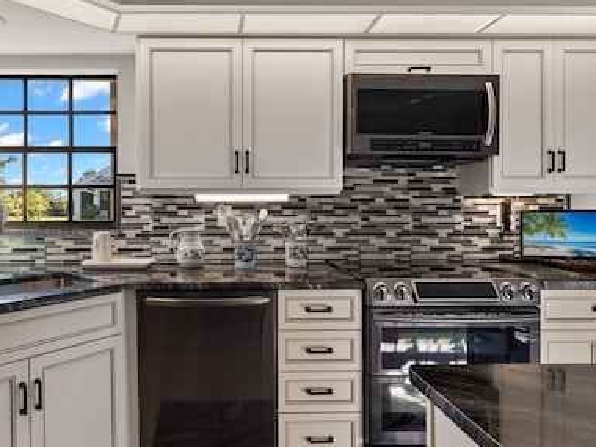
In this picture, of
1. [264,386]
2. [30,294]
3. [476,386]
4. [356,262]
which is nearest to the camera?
[476,386]

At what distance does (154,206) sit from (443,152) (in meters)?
1.59

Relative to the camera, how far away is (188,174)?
2.56m

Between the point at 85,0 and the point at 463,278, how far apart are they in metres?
2.12

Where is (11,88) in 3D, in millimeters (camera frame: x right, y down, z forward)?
(-1757, -829, 2902)

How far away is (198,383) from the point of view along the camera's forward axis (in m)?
2.31

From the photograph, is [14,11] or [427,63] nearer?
[14,11]

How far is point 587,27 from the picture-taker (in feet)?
9.14

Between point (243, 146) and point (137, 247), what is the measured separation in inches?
35.9

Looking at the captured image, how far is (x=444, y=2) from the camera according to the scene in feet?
8.04

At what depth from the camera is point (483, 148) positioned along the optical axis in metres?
2.72

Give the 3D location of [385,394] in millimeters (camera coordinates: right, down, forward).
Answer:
(375, 766, 2428)

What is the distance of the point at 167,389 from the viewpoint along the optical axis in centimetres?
230

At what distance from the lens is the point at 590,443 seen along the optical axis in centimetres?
84

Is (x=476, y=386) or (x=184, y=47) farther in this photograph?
(x=184, y=47)

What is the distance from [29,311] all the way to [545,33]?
2.79 meters

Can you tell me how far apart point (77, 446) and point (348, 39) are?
2.29m

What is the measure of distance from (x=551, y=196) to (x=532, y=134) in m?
0.58

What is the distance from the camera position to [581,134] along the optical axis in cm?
290

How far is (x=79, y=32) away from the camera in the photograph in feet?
8.13

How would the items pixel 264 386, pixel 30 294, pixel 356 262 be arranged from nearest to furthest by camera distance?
pixel 30 294
pixel 264 386
pixel 356 262

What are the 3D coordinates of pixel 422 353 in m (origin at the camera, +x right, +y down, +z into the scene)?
(0.54, 0.58, 2.44)

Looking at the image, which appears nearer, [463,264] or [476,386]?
[476,386]
